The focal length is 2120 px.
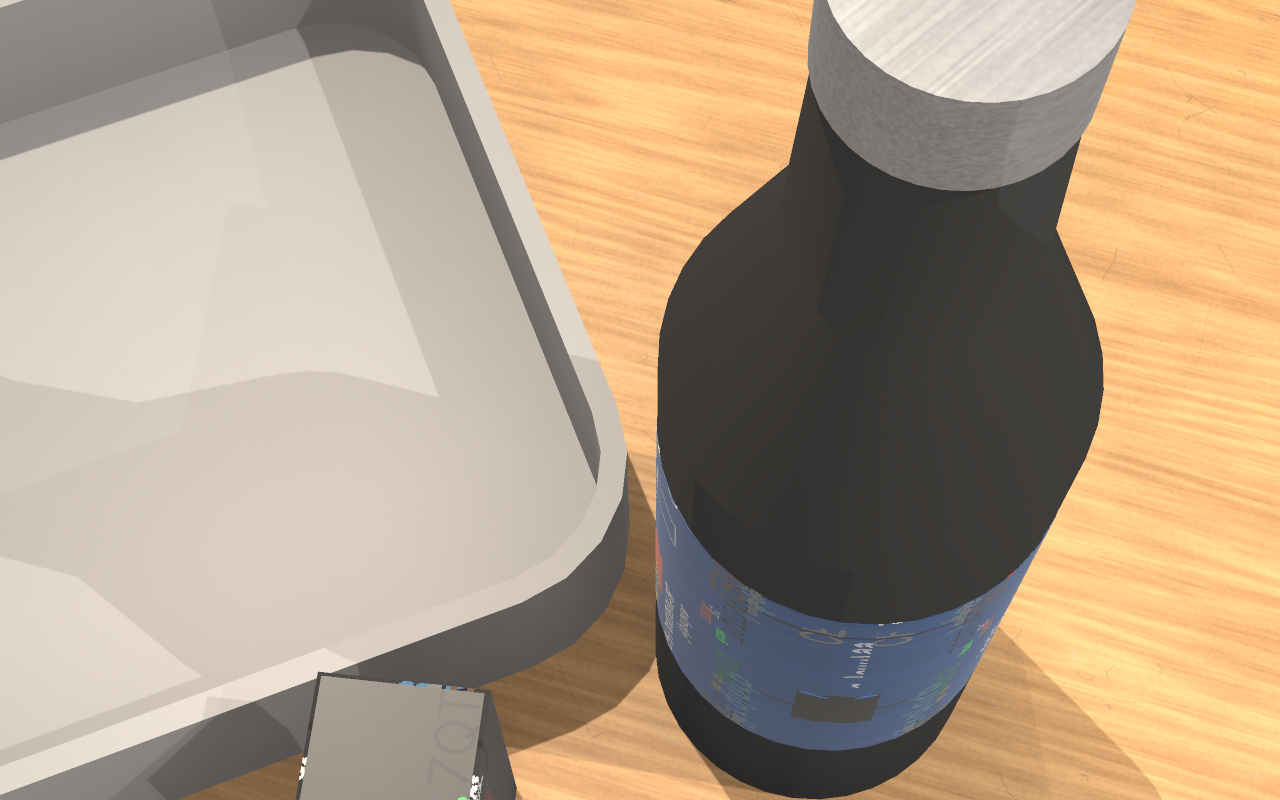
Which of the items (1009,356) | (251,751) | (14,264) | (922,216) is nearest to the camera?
(922,216)

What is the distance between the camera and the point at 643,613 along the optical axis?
41.6 cm

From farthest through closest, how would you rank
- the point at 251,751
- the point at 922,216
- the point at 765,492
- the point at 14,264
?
the point at 14,264 → the point at 251,751 → the point at 765,492 → the point at 922,216

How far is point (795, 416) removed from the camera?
0.258 meters

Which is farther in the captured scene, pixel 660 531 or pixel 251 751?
pixel 251 751

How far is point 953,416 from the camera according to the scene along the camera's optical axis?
0.253 metres

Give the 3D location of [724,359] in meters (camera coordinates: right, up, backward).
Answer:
(0.011, 0.005, -0.266)

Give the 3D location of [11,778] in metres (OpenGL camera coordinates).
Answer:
(-0.107, -0.064, -0.362)

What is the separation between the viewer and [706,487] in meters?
0.279

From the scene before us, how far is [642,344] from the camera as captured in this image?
1.438 feet

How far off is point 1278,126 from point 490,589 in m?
0.205

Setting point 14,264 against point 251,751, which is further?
point 14,264

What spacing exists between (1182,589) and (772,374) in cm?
18.8

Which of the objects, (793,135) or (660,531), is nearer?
(660,531)

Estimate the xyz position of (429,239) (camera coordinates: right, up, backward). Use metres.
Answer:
(-0.044, 0.034, -0.445)

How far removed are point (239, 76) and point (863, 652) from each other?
220mm

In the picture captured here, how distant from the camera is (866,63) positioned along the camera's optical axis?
19.7 cm

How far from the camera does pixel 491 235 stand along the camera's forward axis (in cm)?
44.5

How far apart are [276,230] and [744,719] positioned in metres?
0.155

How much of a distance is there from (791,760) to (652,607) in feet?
0.175

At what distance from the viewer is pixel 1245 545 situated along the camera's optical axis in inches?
16.57

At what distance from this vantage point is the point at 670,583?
33.9cm

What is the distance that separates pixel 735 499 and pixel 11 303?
0.720 ft
